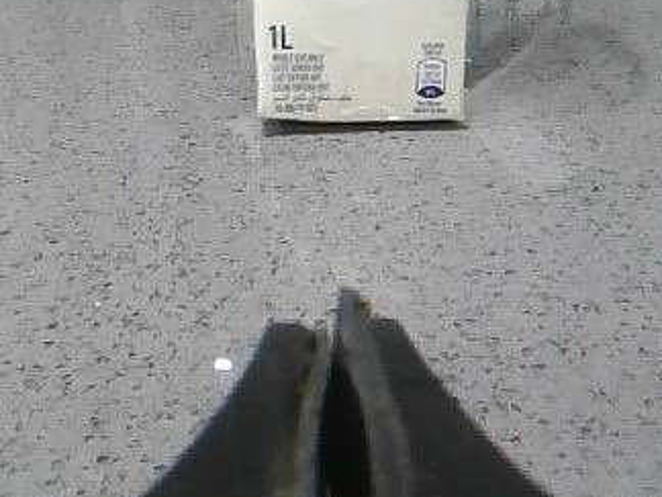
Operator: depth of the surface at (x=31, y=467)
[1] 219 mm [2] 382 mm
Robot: [1] 219 mm
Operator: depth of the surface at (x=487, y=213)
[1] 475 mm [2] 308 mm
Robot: [2] 308 mm
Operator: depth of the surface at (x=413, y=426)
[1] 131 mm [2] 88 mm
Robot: [2] 88 mm
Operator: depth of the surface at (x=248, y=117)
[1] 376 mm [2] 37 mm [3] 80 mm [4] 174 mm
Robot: [1] 376 mm
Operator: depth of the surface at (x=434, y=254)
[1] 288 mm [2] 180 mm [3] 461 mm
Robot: [1] 288 mm
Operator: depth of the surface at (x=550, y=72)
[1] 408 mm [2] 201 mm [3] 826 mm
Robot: [1] 408 mm
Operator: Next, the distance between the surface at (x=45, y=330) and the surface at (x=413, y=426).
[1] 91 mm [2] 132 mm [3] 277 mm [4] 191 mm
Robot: [4] 191 mm
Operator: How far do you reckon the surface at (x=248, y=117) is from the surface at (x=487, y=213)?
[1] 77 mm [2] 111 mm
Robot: [2] 111 mm
